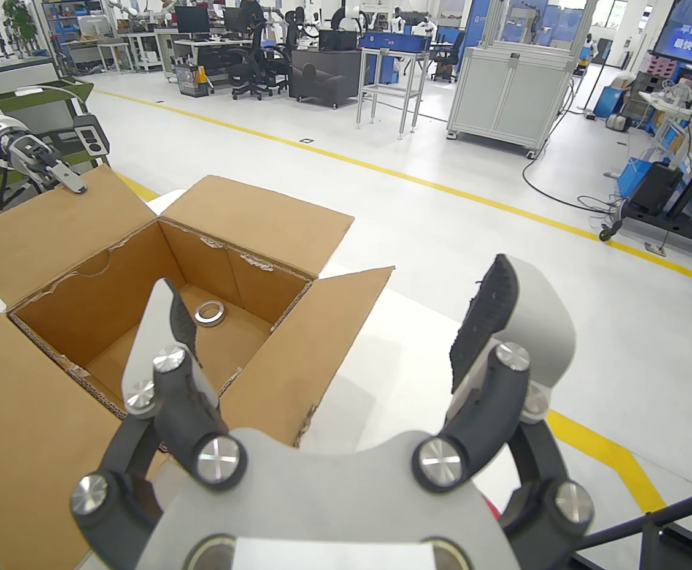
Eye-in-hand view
<question>Give me the depth of the box near (81, 266).
1: 0.19m 2: 0.38m 3: 0.09m</question>
<answer>2</answer>
<question>What depth does the camera see pixel (378, 87) at?
1: 1.38m 2: 13.83m 3: 2.97m 4: 6.41m</question>
<answer>3</answer>
<question>Do you think pixel (154, 185) or pixel (600, 433) is closer to the camera?
1: pixel (600, 433) 2: pixel (154, 185)</question>
<answer>1</answer>
<question>Which one is less deep in the scene, pixel (552, 31) or pixel (338, 12)?
1: pixel (552, 31) 2: pixel (338, 12)</question>
<answer>1</answer>
<question>Pixel (346, 154) — depth?
1: 1.32m 2: 2.56m</question>
<answer>2</answer>
<question>depth of pixel (507, 143)
1: 6.42m 2: 2.98m 3: 29.89m 4: 13.86m</question>
<answer>2</answer>
<question>What's the straight distance from the box near (81, 266) over to pixel (338, 12)?
1: 2.11m 2: 1.00m 3: 9.44m 4: 4.47m</question>
<answer>4</answer>
